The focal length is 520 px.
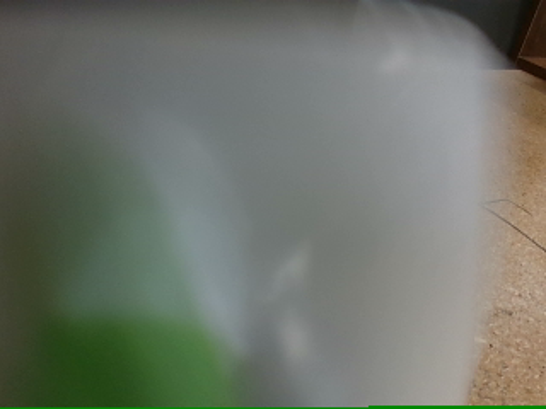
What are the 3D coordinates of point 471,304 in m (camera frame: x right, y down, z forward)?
(0.082, 0.043, 0.226)

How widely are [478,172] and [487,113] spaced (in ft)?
0.45

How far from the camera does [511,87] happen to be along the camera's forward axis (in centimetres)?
55.1

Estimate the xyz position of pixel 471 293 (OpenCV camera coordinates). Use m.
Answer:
(0.084, 0.040, 0.232)

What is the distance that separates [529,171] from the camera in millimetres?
363

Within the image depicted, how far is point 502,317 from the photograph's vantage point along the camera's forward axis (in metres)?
0.22

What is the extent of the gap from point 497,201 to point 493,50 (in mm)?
377

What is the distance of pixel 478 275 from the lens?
245 mm

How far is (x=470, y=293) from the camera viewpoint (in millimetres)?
232

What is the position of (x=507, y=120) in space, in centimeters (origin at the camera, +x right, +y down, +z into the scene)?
(19.5, -7.2, 45.3)

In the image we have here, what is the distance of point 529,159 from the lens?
0.38 meters

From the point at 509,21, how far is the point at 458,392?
0.55 metres

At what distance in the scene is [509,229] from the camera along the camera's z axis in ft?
0.94

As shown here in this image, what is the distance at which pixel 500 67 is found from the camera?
635 mm

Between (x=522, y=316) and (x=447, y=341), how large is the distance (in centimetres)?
4.3

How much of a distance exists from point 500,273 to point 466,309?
38 millimetres

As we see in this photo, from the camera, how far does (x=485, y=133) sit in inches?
16.26
